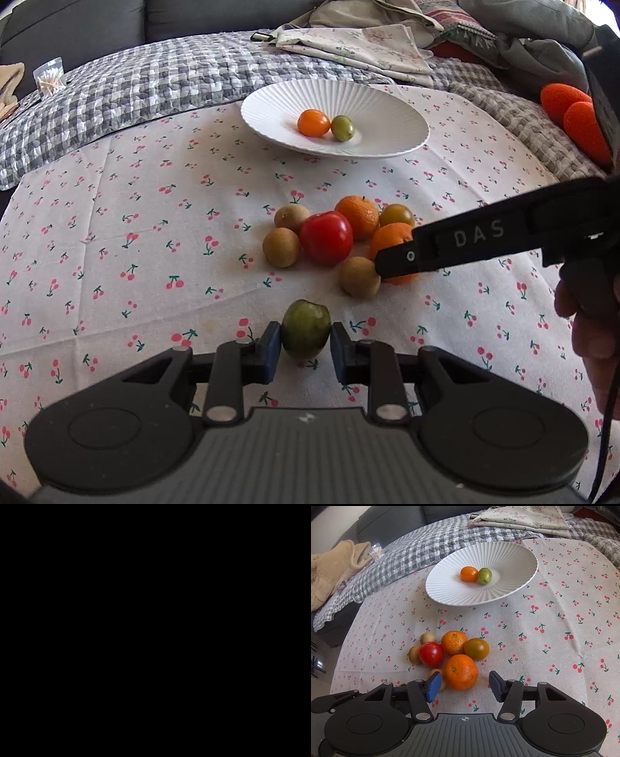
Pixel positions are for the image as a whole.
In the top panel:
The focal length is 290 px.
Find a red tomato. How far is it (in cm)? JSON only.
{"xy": [326, 238], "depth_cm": 19.6}
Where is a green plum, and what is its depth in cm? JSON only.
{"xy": [306, 333], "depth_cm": 14.2}
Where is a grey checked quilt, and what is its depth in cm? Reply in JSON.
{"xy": [154, 85], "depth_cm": 33.3}
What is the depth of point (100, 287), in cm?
18.8
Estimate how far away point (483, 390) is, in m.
0.061
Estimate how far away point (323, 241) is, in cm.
19.6
